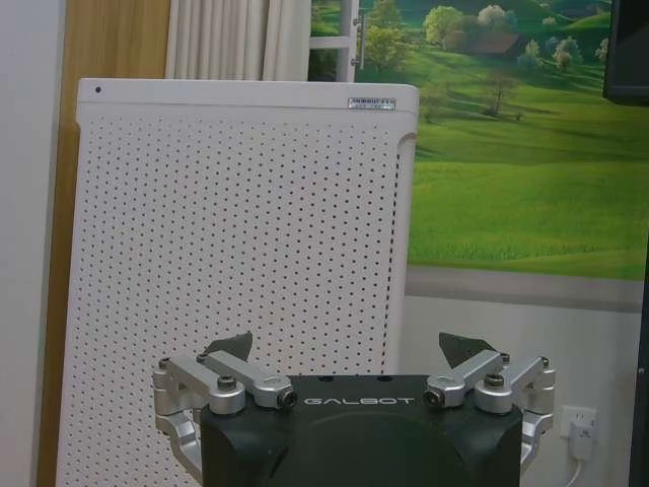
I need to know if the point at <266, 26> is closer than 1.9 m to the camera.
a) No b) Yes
b

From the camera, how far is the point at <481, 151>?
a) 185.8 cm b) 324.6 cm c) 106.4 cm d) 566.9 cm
c

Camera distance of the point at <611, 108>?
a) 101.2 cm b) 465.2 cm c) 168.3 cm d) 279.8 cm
a

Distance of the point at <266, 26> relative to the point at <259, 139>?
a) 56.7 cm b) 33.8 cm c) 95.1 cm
a

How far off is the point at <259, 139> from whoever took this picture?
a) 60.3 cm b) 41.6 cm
a

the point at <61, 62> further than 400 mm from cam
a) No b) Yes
b

